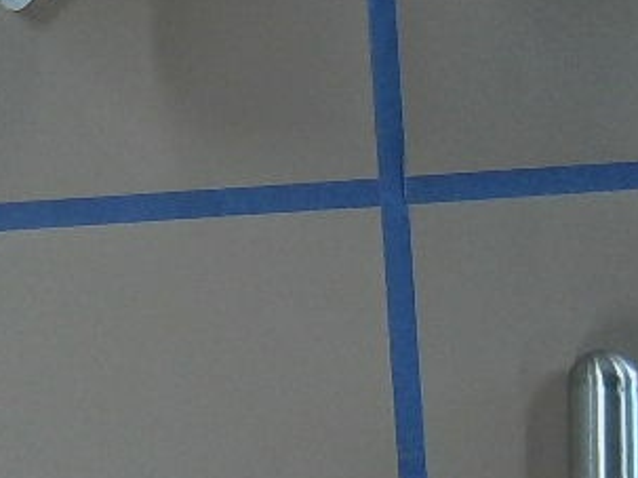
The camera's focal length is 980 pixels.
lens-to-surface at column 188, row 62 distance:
35 centimeters
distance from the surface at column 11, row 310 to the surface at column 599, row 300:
21 centimeters
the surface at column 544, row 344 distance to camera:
35 centimeters
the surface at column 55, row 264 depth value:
34 centimeters
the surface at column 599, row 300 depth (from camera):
35 centimeters
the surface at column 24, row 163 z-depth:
34 centimeters
